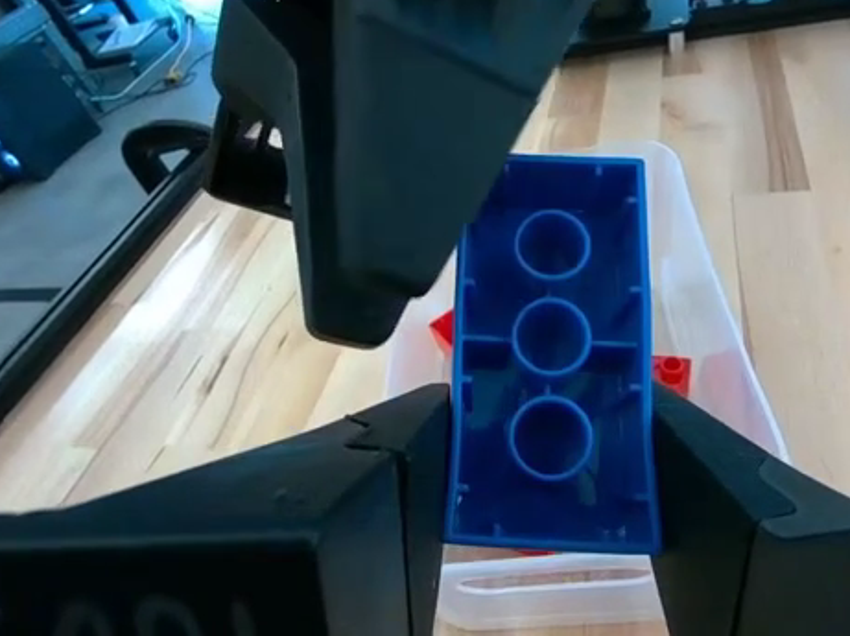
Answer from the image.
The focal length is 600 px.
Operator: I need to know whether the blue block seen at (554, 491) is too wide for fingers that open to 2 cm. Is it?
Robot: yep
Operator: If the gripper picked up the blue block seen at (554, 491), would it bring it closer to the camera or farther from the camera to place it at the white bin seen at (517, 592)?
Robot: farther
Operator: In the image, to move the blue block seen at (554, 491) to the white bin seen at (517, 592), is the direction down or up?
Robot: down
